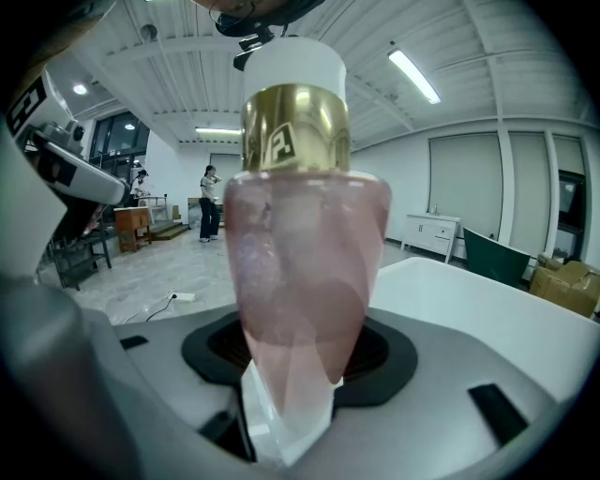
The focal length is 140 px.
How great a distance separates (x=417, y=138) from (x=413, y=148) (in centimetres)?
26.8

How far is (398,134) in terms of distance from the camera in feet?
8.275

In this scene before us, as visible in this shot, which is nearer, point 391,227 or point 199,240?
point 199,240

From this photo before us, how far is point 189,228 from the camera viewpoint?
3.870 metres

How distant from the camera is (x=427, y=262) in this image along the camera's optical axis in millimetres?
468

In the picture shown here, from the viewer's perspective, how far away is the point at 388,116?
7.190 ft

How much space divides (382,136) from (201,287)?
4702 mm

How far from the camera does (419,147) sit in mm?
2293

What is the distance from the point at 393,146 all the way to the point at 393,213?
1.732 metres

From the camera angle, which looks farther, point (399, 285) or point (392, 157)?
point (392, 157)

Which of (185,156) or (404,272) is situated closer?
(404,272)

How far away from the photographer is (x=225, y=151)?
4.241 meters

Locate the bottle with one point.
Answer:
(298, 253)

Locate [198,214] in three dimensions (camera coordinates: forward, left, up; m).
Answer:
(3.880, 3.215, 0.656)

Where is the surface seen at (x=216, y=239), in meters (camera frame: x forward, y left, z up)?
(2.888, 1.878, -0.101)

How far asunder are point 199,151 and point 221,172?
3.764 ft

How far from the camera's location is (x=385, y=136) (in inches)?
112.03

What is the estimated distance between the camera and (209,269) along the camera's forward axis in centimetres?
153.5
